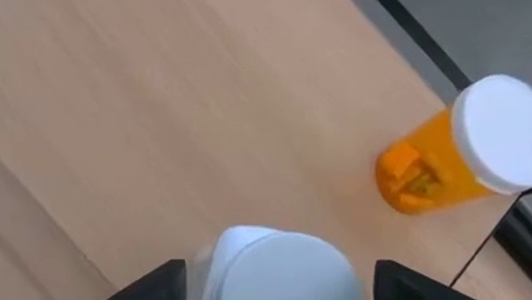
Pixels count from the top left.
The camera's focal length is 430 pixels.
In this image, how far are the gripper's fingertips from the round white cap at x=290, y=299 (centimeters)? About 0.6 cm from the round white cap at x=290, y=299.
